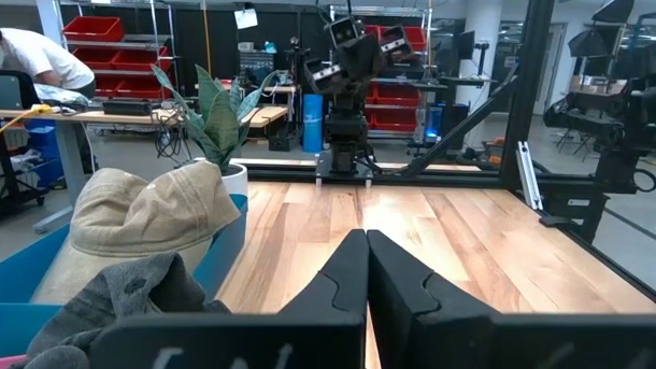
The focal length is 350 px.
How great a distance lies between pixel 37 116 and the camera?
2155 mm

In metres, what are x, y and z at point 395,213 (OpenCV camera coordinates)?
(0.121, 0.052, 0.626)

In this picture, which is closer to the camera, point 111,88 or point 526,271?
point 526,271

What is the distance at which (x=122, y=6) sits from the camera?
502.5 centimetres

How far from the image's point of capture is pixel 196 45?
527.7 cm

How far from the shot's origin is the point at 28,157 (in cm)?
290.6

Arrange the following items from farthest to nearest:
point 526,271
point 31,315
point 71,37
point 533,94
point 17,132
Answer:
1. point 71,37
2. point 17,132
3. point 533,94
4. point 526,271
5. point 31,315

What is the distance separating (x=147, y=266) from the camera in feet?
0.573

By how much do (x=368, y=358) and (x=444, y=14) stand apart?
5220 mm

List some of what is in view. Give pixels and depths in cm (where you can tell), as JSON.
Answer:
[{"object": "dark hat", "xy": [116, 302]}, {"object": "tan hat", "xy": [150, 210], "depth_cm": 35.5}]

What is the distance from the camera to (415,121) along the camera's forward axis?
491.3cm

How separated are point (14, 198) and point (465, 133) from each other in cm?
324.4

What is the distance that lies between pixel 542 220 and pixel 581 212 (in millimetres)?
252

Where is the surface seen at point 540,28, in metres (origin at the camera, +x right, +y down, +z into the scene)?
(0.401, -0.294, 0.645)

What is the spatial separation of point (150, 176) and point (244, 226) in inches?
114.89

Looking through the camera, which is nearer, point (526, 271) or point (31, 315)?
point (31, 315)

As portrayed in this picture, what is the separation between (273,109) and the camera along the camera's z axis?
2.677 m

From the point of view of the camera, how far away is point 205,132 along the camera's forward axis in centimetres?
55.1
